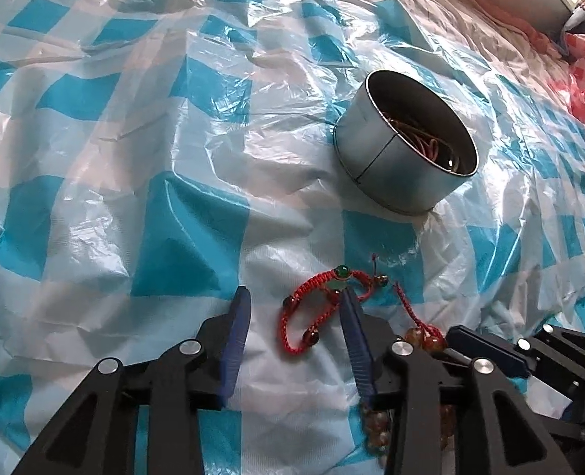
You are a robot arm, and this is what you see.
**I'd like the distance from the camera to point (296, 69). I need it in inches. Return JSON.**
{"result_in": 8.2}

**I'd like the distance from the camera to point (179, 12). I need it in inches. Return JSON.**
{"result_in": 8.3}

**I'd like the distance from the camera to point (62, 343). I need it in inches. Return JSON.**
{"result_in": 3.4}

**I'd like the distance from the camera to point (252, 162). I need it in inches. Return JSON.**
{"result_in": 5.9}

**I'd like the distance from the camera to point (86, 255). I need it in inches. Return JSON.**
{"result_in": 3.9}

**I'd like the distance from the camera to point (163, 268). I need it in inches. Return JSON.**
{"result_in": 4.3}

